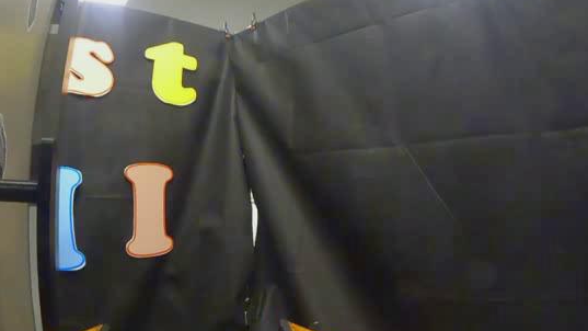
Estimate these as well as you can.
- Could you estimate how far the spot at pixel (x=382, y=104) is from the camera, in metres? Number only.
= 0.866
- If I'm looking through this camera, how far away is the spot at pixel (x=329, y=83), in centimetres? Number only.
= 98.7
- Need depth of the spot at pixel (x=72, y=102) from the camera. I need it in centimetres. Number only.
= 84.7
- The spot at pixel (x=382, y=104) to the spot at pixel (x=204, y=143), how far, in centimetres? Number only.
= 61.6
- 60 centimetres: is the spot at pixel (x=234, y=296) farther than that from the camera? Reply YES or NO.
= YES
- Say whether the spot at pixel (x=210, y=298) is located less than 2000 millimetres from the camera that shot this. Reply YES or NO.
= YES
